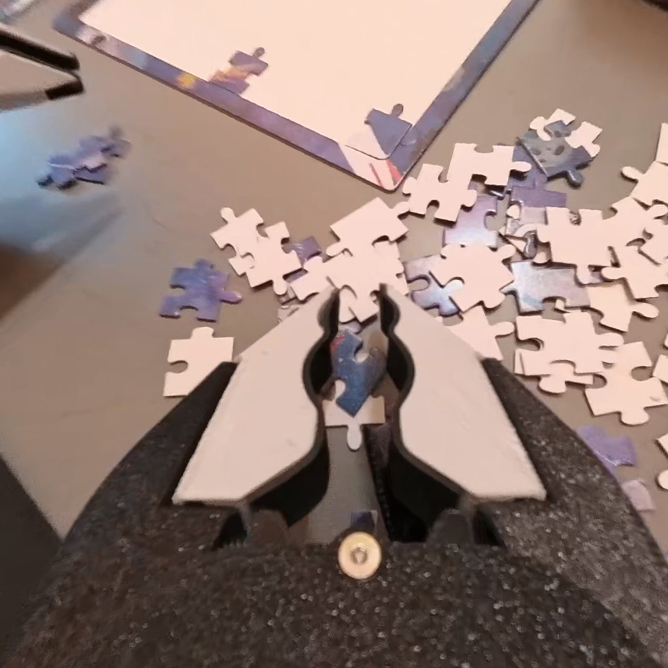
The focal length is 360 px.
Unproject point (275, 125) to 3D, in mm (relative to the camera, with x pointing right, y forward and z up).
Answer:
(-34, 219, 127)

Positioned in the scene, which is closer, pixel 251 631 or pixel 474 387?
pixel 251 631

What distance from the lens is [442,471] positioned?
0.066 metres

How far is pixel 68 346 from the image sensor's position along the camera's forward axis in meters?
0.193

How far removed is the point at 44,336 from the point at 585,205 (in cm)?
28.5

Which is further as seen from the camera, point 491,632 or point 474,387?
point 474,387

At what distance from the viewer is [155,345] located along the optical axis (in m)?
0.186

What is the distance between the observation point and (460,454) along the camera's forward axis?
69 mm

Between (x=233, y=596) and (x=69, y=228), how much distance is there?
236 mm

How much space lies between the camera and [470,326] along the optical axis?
161 mm

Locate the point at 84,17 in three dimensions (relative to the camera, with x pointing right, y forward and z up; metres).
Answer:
(-0.184, 0.280, 0.237)

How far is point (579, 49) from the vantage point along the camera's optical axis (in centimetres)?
20.2

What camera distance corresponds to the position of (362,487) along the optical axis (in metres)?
0.150

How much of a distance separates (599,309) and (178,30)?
1.072ft

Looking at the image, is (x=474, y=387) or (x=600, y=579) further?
(x=474, y=387)

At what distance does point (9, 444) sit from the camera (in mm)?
181

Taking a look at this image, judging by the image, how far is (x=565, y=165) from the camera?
0.178m

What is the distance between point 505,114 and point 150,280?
0.720 ft

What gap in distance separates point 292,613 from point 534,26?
31.6 centimetres

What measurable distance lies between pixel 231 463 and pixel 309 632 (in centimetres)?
3.3

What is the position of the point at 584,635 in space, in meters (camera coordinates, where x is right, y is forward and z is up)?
(0.031, 0.042, -0.037)
